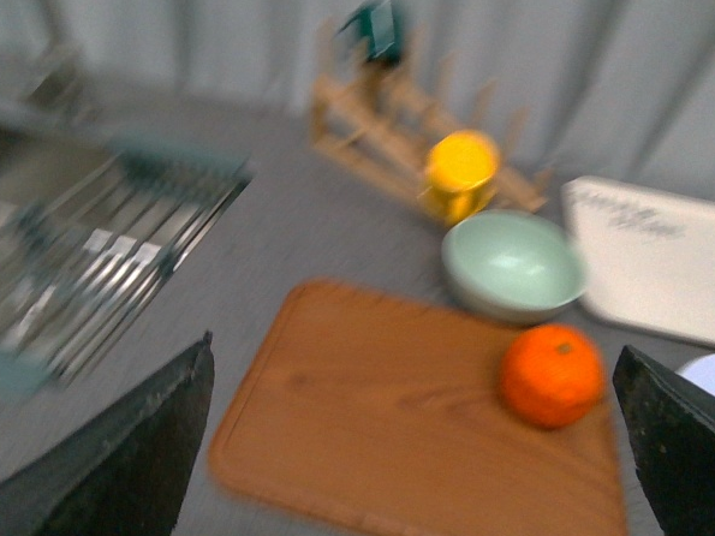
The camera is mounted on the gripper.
> Which object has the greater depth, point <507, 524> or point <385, 417>?
Point <385, 417>.
> Is point <556, 452> more than 900 mm from where the picture was taken? (Y/N)
N.
> Guess how far point <164, 69> is from the lens. A rough figure will do.
816 mm.
> Hey, which is nearer the camera, point <442, 173> or point <429, 29>?
Point <442, 173>.
> Could you check if point <164, 299> is closer to the camera than 1000 mm? (Y/N)
Y.
> Let me check the distance from point <556, 452> to point <429, 29>. A rough figure will do.
549 mm.
